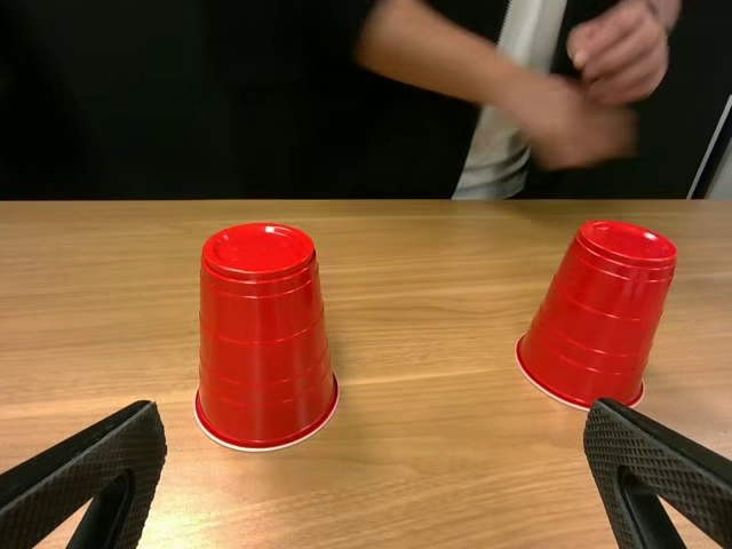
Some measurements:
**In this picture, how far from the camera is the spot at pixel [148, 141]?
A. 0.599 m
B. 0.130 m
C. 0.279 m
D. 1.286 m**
A

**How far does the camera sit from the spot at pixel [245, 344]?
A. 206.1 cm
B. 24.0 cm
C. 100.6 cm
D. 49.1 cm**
B

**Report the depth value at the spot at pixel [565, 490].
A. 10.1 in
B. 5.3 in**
A

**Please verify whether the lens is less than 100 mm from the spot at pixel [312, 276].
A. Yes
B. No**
B

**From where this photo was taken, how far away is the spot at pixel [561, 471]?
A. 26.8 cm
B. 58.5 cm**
A

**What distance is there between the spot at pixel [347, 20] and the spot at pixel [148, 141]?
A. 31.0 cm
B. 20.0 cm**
A

